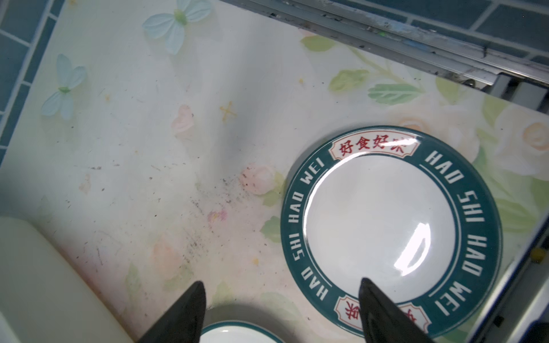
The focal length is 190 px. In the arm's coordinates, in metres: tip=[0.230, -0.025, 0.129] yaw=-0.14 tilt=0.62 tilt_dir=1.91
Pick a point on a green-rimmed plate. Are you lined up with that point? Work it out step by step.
Green-rimmed plate: at (389, 231)
Spot straight below the gripper: (311, 236)
Error right in the picture ≈ 0.077 m
Error up in the picture ≈ 0.008 m
Picture right, in the arm's axes = (cos(yaw), sin(yaw)) = (cos(-0.14), sin(-0.14)) = (0.990, -0.140)
Picture up, in the arm's axes = (-sin(yaw), cos(yaw)) = (0.140, 0.990)
Move = error right × picture right + error up × picture up = 0.077 × (0.990, -0.140) + 0.008 × (0.140, 0.990) = (0.077, -0.003) m
Goal = tip + move = (0.230, -0.025) + (0.077, -0.003) = (0.307, -0.028) m
Length of the move = √(0.077² + (-0.003)²) = 0.077 m
Lined up (within 0.02 m)? 0.077 ≥ 0.02, so no
